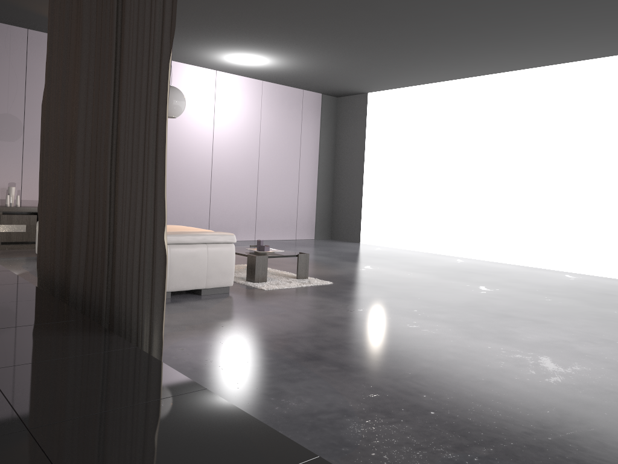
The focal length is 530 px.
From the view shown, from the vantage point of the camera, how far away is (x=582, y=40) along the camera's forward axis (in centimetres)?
667

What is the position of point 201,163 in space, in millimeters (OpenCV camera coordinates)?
(-1862, -727, 9239)

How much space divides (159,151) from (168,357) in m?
1.23

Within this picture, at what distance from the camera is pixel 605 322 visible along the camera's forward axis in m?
4.31

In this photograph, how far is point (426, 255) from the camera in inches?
350

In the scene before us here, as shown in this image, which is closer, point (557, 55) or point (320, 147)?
point (557, 55)

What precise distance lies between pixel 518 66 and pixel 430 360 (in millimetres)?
6332

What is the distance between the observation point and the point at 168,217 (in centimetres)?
888

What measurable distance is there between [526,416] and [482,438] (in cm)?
36

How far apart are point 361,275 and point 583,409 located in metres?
3.86

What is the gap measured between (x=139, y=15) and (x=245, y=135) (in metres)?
7.39

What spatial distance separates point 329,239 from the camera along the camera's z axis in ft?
36.9

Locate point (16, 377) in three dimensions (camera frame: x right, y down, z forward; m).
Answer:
(-0.90, 0.53, 1.65)

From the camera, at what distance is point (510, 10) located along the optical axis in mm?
5756

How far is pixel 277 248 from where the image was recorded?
29.0ft

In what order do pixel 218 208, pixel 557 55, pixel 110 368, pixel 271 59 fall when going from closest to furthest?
pixel 110 368, pixel 557 55, pixel 271 59, pixel 218 208

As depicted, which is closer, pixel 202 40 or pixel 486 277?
pixel 486 277

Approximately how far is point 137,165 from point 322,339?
1.66 meters

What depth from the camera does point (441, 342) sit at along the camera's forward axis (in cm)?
346

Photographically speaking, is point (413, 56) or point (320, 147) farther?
point (320, 147)

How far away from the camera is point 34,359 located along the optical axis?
1827 mm

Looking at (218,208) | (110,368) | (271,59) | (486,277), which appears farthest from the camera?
(218,208)

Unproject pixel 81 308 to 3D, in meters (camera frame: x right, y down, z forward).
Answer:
(-1.26, 0.57, 2.96)
